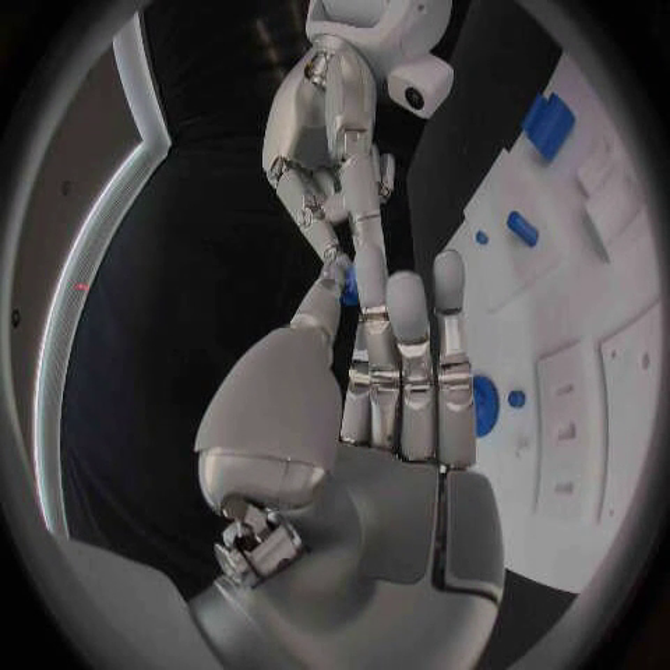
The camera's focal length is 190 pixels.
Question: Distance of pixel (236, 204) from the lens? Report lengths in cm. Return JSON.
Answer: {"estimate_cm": 78.0}

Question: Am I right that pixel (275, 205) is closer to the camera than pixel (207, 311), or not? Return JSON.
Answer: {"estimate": false}

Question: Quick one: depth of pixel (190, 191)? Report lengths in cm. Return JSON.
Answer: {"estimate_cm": 78.0}

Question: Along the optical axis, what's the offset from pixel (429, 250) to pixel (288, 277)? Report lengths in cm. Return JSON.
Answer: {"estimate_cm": 29.3}

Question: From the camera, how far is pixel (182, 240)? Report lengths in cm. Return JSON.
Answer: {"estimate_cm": 69.0}

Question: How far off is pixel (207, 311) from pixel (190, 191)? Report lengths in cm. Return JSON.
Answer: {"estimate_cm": 69.8}

